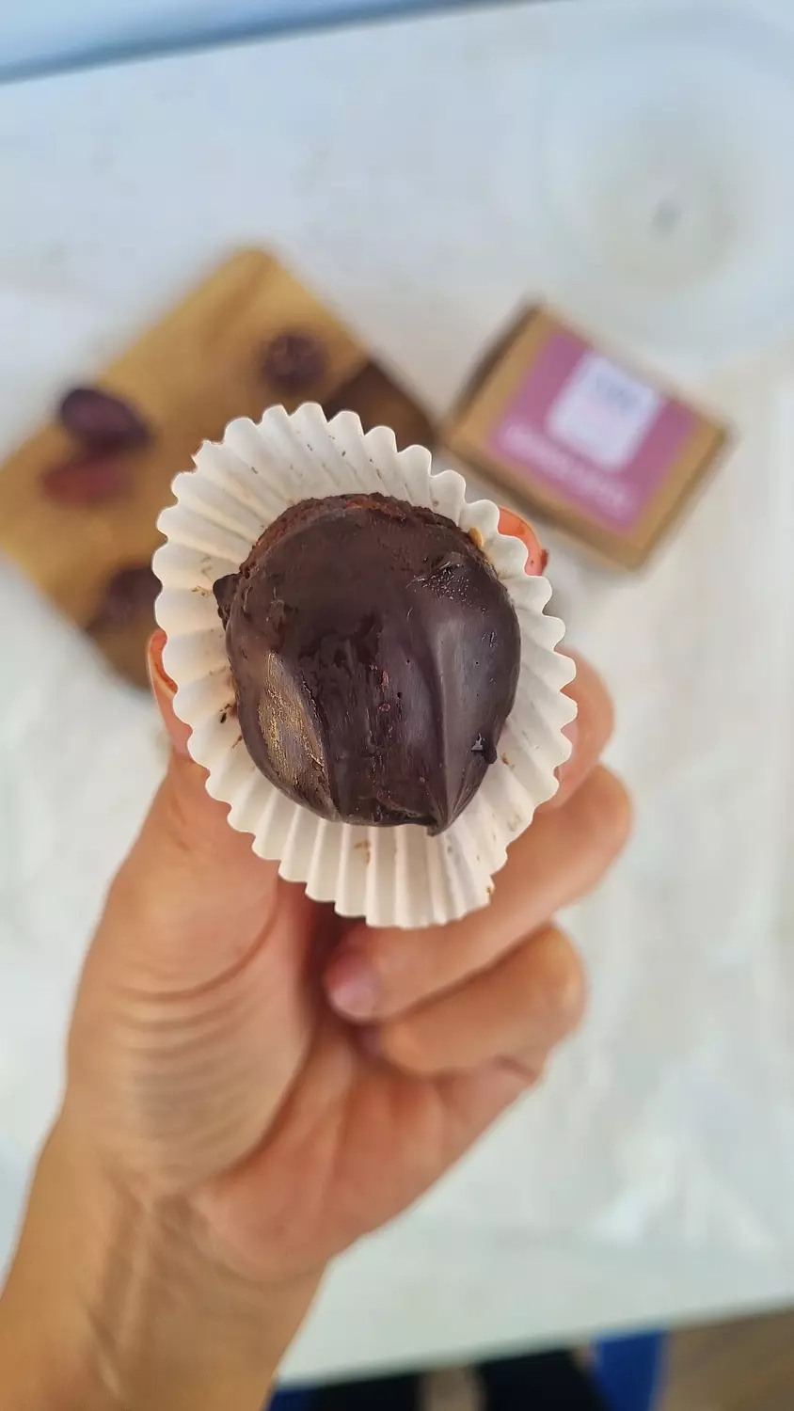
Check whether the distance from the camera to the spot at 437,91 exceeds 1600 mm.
no
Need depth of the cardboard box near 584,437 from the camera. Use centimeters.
63.8 cm
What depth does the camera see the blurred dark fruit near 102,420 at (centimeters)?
64.9 cm
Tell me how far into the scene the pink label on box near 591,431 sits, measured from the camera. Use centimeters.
63.9 cm
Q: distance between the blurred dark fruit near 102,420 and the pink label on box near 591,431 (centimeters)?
20.0 cm
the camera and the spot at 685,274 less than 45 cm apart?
no
